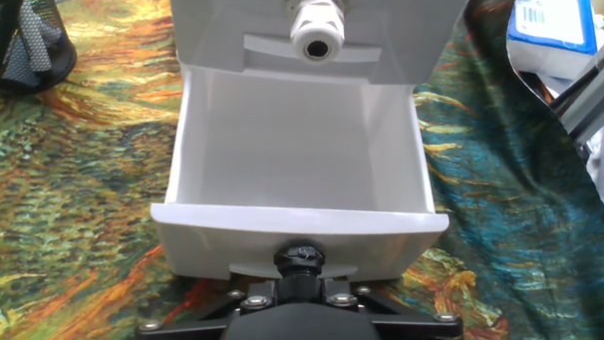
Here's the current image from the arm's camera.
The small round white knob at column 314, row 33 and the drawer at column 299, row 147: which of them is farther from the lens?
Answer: The drawer.
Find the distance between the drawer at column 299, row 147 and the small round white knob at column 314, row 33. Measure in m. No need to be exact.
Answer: 0.16 m.
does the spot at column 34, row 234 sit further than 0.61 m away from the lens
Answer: No.
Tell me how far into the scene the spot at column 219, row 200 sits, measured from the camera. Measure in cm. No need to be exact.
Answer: 34 cm.
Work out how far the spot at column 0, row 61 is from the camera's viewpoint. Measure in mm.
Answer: 359 mm.
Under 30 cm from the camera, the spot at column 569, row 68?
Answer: No.
